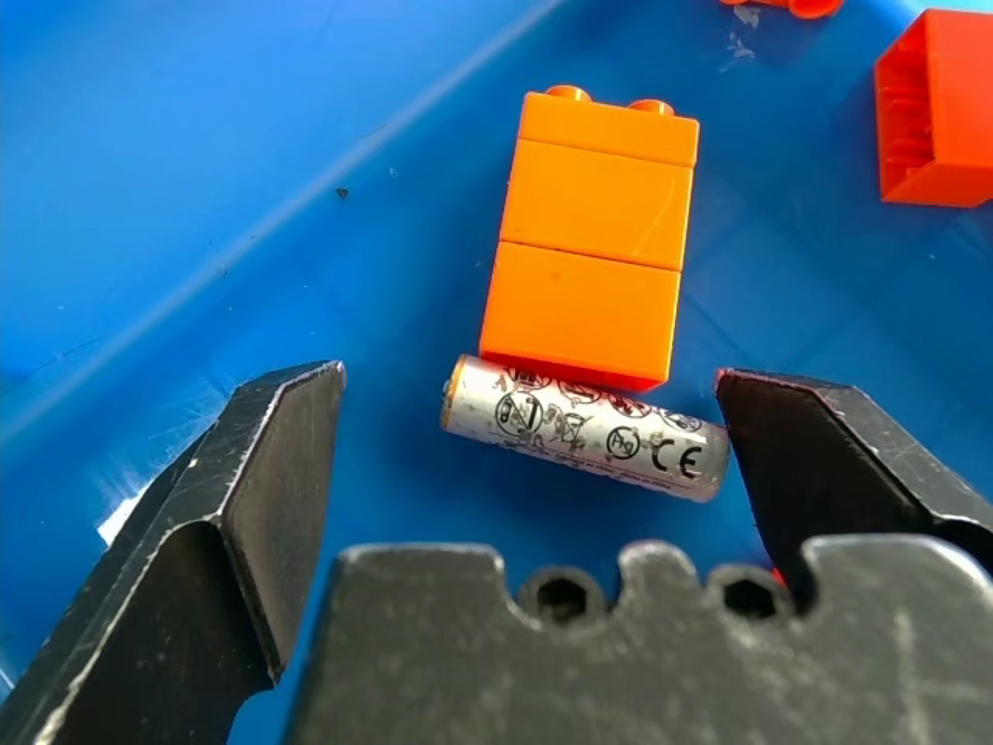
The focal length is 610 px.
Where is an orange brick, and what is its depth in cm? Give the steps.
Pixel: (591, 241)
Endpoints: (507, 188), (688, 219)
Size in the image = sqrt((688 - 507)**2 + (219 - 188)**2) = 184 px
Physical size ~ 3.1 cm
Depth = focal length * physical size / size in the image = 610 * 3.1 / 184 = 10.3 cm
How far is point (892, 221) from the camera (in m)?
0.120
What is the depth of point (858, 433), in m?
0.070
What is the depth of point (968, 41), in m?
0.110
